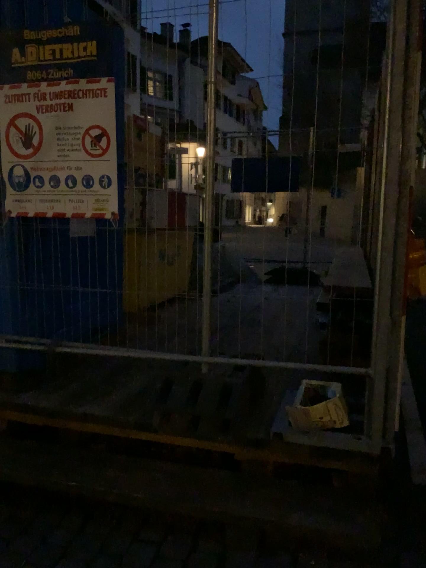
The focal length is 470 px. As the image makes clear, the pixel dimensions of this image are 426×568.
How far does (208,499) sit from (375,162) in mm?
1480

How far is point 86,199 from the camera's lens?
2197 millimetres

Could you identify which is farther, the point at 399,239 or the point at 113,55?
the point at 113,55

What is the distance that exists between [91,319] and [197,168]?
90 centimetres

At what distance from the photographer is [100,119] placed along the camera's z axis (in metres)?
2.13

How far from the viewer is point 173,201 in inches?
152

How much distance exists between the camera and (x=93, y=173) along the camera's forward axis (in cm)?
218

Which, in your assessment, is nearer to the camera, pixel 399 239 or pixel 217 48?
pixel 399 239

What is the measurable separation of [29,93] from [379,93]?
1.55 m

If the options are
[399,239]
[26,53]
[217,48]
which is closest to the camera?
[399,239]

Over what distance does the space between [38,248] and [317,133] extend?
144 cm

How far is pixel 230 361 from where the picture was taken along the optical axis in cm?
210

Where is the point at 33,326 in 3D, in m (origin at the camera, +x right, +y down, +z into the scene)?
(-0.93, 0.25, 2.45)

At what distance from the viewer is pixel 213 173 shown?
204 centimetres

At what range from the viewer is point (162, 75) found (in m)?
2.04

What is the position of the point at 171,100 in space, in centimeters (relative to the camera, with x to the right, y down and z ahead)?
(-18, -77, 205)

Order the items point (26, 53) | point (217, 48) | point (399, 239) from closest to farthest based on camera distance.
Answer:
point (399, 239) < point (217, 48) < point (26, 53)

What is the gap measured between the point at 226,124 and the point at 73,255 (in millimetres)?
956

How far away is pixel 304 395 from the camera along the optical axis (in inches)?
94.6

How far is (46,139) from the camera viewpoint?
2.20 meters

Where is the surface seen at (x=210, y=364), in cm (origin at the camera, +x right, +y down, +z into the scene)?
(-1, 39, 213)

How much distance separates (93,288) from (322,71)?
139cm
